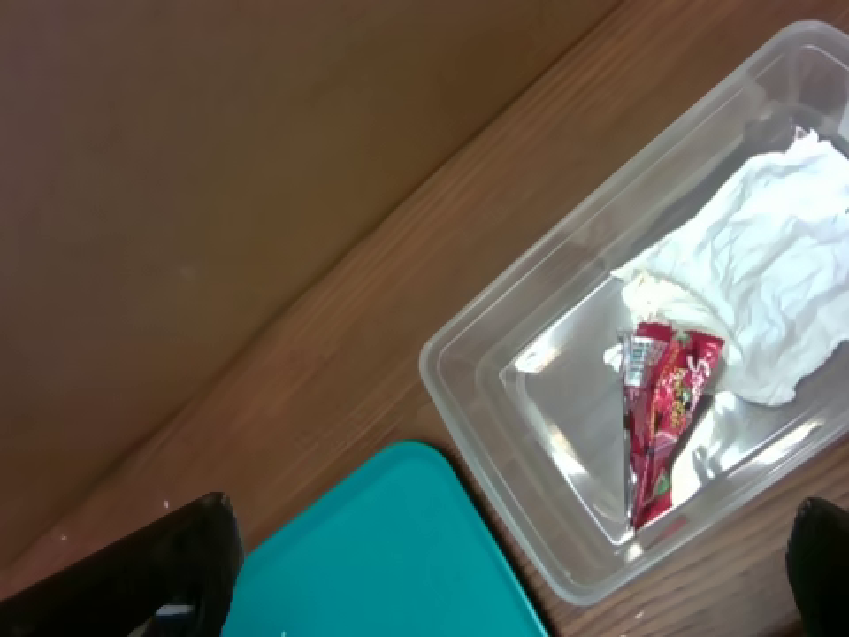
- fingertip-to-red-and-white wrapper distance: 0.285 m
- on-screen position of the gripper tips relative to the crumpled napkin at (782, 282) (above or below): below
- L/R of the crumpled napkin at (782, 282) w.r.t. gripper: right
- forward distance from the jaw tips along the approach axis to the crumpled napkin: 0.275 m
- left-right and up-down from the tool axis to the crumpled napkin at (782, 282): 0.174 m to the right; 0.063 m down
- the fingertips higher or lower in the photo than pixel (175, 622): higher
